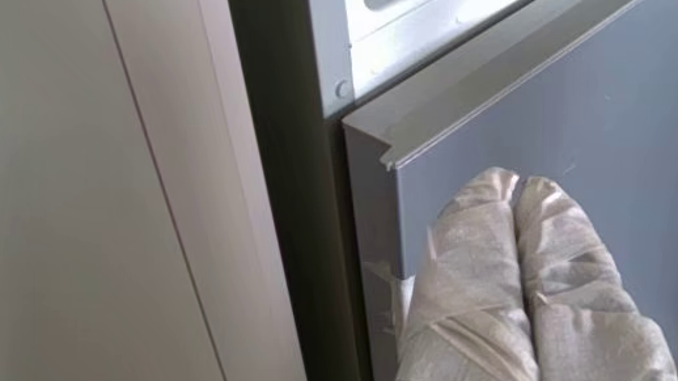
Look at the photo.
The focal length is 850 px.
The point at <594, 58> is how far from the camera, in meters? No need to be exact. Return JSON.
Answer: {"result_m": 0.62}
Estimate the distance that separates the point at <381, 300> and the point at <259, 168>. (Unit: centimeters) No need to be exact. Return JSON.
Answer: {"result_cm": 13}
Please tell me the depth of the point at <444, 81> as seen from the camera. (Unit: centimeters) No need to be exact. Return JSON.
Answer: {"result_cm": 56}
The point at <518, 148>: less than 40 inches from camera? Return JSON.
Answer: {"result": true}
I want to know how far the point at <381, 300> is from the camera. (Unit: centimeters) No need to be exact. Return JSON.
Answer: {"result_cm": 61}
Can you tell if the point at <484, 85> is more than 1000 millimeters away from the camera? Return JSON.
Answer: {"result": false}
